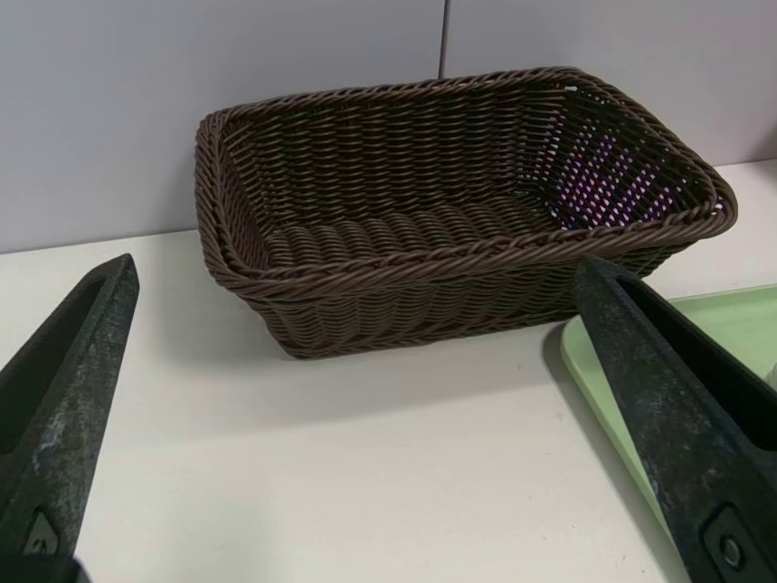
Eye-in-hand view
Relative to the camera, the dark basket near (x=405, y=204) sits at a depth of 47.6 centimetres.
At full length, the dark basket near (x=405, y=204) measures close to 29.3 centimetres.
